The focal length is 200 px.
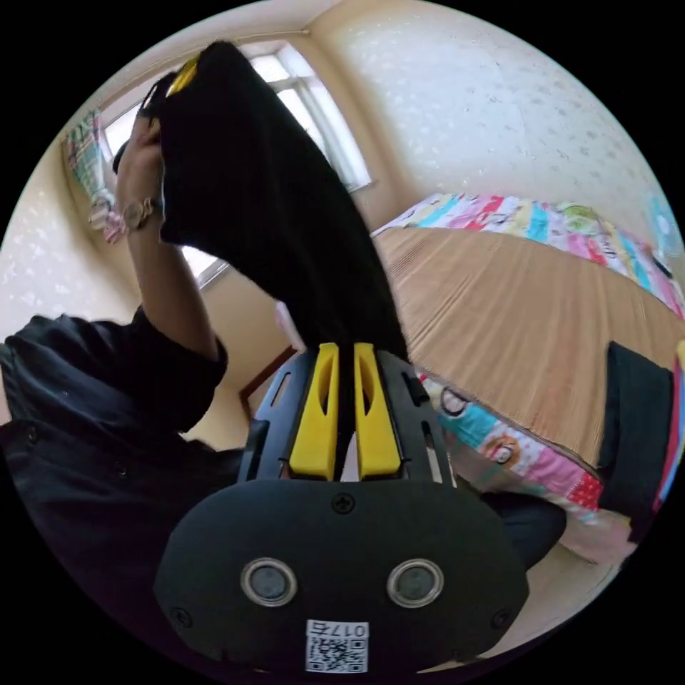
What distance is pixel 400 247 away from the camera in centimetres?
99.8

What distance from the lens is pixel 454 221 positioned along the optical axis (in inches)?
38.09

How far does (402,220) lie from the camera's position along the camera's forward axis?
127.7cm

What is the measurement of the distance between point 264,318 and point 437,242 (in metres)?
1.458

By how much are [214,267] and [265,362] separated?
98.1 cm

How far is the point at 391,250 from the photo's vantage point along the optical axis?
1.014 meters

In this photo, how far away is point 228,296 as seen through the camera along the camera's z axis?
4.765ft

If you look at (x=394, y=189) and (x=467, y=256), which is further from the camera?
(x=394, y=189)

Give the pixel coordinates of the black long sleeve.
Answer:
(271, 207)

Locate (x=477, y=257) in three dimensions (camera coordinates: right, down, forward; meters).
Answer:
(0.570, -0.390, 0.683)

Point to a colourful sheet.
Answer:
(499,449)

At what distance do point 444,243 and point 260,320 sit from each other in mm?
1518

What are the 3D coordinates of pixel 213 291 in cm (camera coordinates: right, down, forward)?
(-106.1, -47.3, 137.8)

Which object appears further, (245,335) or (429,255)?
(245,335)

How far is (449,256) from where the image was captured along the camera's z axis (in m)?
0.764

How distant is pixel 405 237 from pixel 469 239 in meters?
0.392

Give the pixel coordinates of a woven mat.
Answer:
[542, 314]

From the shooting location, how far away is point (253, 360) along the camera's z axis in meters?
1.774

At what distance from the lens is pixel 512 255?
23.75 inches

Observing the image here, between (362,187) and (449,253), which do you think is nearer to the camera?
(449,253)
